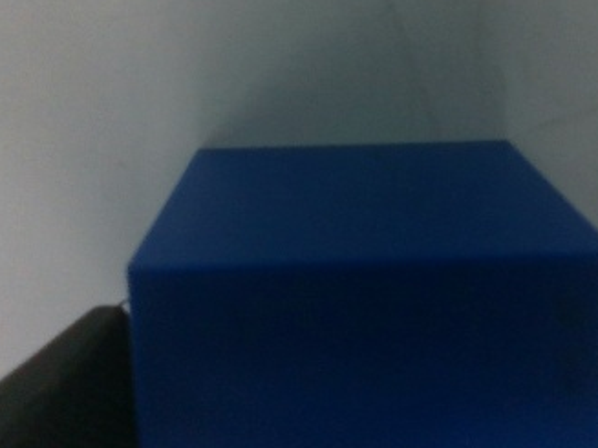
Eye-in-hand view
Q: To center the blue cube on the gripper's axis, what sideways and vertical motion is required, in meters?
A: left by 0.00 meters and up by 0.02 meters
